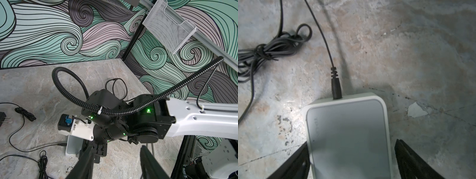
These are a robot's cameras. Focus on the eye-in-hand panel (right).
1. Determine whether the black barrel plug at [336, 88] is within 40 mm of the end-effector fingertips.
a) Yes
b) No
b)
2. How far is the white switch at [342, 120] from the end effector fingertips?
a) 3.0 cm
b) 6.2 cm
a)
